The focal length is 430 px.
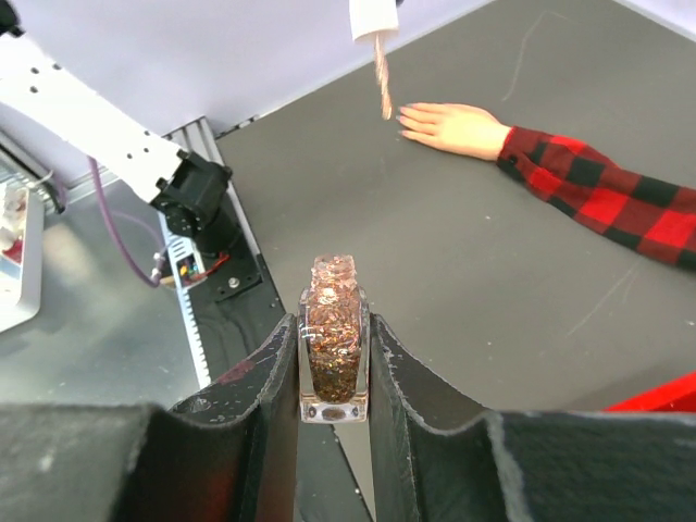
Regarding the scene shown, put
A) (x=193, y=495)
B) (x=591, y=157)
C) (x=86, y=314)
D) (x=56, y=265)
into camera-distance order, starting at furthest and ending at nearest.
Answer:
(x=56, y=265) → (x=86, y=314) → (x=591, y=157) → (x=193, y=495)

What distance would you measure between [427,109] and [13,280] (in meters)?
0.668

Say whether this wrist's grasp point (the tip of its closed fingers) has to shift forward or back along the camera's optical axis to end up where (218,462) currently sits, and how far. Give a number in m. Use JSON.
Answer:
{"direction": "back", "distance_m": 0.102}

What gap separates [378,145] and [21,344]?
60.5 centimetres

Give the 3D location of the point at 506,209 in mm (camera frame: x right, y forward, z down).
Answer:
(203, 545, -71)

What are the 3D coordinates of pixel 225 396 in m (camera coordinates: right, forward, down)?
(-0.023, 0.078, 0.024)

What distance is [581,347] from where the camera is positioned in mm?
440

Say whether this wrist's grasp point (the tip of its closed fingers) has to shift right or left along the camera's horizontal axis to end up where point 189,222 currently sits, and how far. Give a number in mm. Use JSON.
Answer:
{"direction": "left", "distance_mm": 188}

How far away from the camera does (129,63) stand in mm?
684

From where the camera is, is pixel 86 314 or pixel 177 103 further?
pixel 177 103

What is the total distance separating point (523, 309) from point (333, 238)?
0.258 meters

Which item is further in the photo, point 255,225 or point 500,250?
point 255,225

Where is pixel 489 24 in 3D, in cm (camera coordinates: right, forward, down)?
(25.1, 74.5, -42.4)

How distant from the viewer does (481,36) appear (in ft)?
2.404

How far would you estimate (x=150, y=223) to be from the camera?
0.686 m

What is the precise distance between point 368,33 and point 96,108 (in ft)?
1.333

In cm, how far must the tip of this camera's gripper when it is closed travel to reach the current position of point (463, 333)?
35.9

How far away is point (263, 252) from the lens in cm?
60.4

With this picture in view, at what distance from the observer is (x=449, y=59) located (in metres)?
0.721

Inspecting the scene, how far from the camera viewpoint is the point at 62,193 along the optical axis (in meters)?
0.760

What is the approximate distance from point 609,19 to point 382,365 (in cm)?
82.8

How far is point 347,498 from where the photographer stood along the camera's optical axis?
418 mm

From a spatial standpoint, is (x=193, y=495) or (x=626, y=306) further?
(x=626, y=306)

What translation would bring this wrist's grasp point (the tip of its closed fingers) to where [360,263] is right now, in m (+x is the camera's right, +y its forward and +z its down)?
(0.020, 0.407, -0.021)

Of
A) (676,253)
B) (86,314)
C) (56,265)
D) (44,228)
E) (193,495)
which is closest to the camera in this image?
(193,495)

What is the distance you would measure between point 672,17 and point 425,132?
43.3 centimetres

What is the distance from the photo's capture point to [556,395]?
0.422 metres
